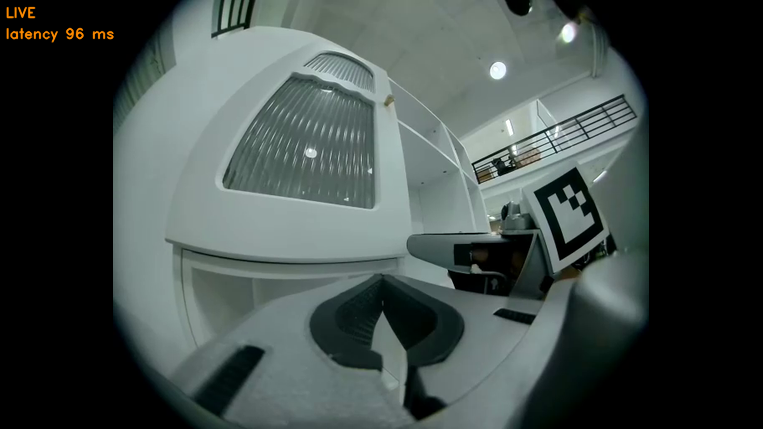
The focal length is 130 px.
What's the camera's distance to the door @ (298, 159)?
12.6 centimeters

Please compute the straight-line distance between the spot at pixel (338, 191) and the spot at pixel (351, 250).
7.1 centimeters

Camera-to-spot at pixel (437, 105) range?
351.4 centimeters

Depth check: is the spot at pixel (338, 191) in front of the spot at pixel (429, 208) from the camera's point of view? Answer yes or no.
yes

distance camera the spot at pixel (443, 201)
54.5 centimeters

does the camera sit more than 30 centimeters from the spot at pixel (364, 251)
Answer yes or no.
no

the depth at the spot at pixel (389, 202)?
17.2 centimeters

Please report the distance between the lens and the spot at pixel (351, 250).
12.8 centimeters

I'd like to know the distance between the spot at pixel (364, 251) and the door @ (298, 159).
13.3 centimeters

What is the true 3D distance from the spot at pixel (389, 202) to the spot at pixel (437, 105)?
545.6 centimeters

